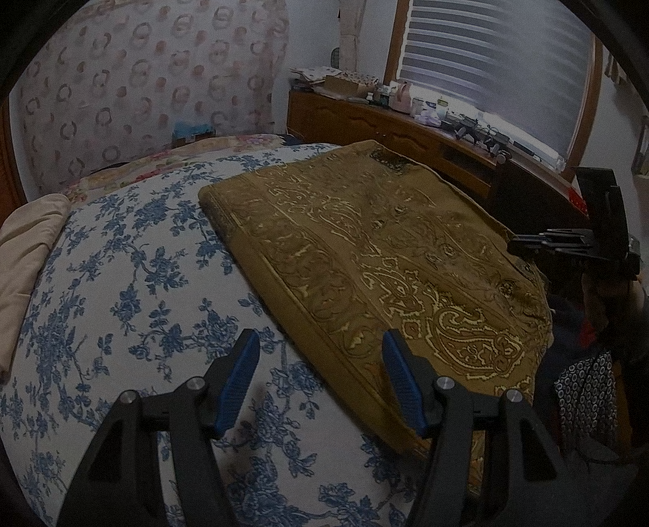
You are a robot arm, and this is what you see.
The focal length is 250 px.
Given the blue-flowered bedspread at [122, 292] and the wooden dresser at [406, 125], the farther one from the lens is the wooden dresser.
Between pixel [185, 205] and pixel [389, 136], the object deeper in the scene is pixel [389, 136].
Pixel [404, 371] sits 0.08 m from the camera.
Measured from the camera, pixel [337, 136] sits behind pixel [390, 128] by 0.37 m.
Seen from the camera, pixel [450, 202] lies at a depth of 0.28 m.
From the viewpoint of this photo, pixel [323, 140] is 1.76 m away.
